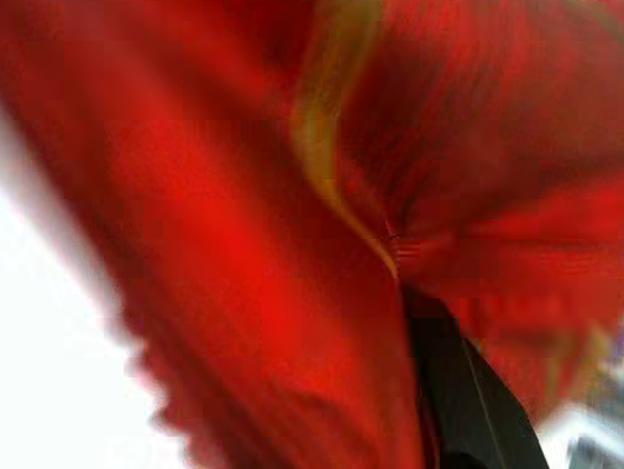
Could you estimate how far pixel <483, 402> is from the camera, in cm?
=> 6.7cm.
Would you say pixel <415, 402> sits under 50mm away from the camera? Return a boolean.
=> False
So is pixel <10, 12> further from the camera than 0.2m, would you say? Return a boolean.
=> False
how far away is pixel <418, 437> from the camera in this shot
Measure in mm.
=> 67mm.
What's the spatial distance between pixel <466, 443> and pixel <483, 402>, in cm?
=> 0.7cm.
